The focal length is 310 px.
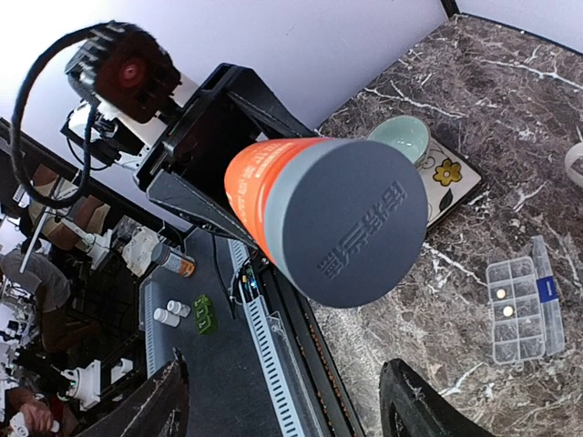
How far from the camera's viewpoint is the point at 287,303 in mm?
539

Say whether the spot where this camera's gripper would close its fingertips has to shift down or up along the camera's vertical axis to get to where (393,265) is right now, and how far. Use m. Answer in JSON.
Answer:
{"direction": "up", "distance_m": 0.037}

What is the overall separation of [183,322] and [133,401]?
68.9 cm

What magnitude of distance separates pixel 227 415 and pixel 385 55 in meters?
0.88

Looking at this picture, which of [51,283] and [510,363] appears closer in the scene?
[510,363]

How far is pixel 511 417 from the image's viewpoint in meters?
0.24

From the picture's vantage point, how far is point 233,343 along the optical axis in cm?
56.5

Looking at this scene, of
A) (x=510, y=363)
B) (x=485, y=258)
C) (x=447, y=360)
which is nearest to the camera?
(x=510, y=363)

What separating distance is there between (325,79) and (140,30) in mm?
661

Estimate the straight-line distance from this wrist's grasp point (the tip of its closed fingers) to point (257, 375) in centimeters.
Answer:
46.0

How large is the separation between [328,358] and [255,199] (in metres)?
0.41

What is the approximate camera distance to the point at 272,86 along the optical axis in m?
0.68

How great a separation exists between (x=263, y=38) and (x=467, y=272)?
0.60m

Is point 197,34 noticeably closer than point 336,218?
No

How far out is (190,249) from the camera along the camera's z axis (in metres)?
0.82

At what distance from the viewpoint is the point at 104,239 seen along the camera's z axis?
1.26m

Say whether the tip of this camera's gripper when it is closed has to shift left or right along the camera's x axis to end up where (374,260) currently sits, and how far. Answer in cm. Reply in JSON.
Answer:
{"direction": "right", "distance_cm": 2.7}

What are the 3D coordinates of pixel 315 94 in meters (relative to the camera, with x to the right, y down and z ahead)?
(0.080, -0.305, 0.718)

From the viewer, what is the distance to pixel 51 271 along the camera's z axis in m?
2.00

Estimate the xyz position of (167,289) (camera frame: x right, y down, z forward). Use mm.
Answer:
(-320, 192, 809)

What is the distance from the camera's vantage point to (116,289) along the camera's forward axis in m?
2.71

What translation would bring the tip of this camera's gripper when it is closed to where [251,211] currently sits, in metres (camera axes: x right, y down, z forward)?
(-0.011, -0.054, 0.010)

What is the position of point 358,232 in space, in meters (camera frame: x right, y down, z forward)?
(0.021, 0.004, 0.086)

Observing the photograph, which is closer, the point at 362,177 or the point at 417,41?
the point at 362,177

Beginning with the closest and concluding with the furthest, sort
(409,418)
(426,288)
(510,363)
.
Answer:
(409,418)
(510,363)
(426,288)

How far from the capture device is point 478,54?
508 mm

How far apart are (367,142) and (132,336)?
89.5cm
